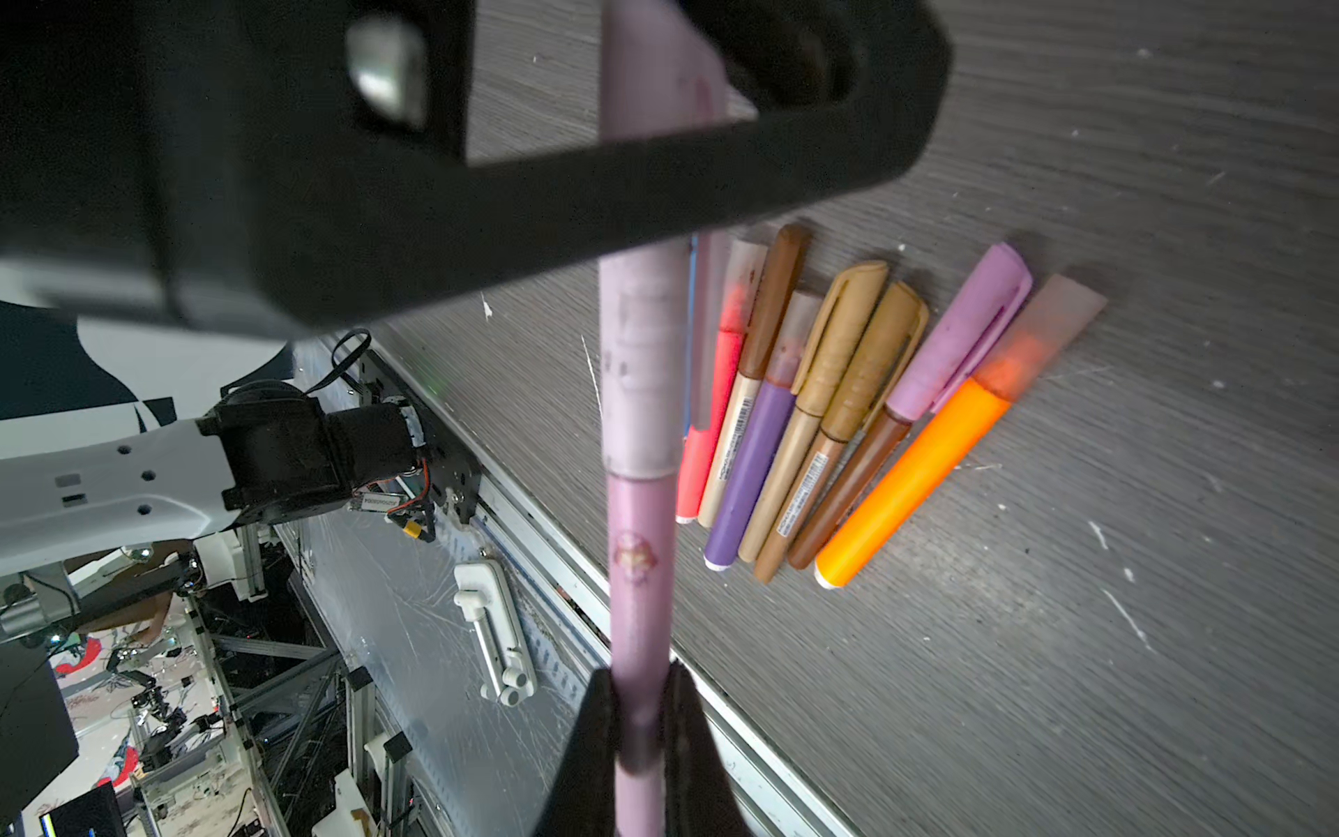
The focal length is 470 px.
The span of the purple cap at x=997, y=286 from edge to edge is 0.7in.
